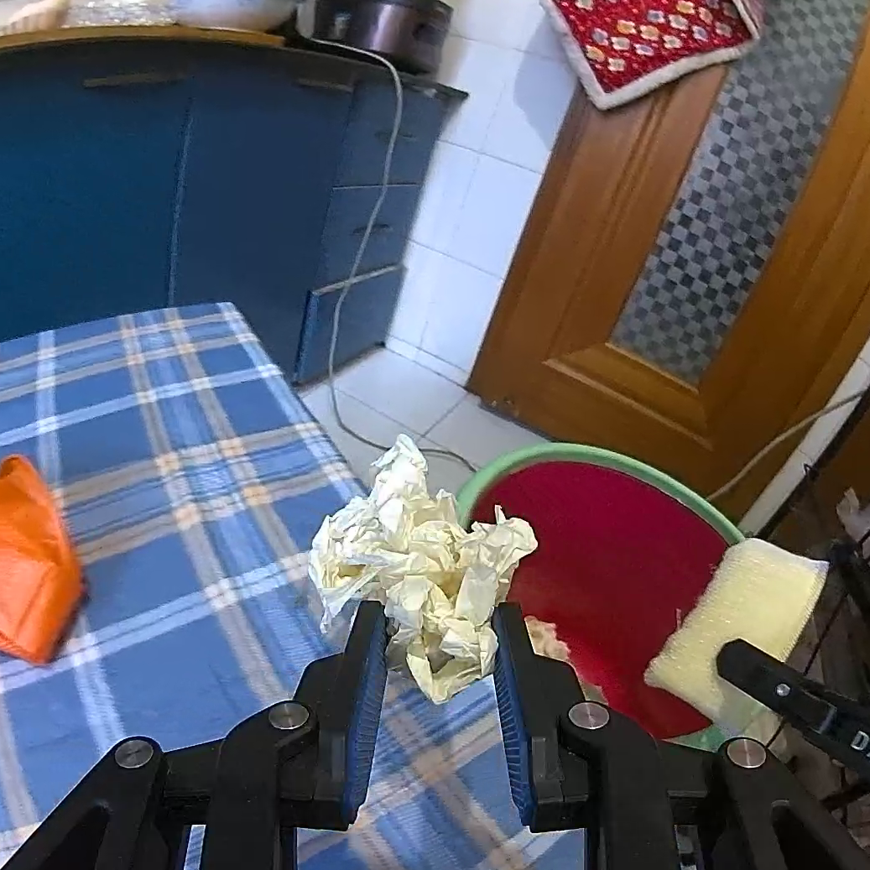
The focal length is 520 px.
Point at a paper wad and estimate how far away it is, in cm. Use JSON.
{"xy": [397, 547], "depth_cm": 12.0}
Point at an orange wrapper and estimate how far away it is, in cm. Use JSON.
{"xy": [19, 592], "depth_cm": 14.7}
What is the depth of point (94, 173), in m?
0.44
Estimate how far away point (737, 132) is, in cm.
78.5
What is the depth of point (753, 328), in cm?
100.9
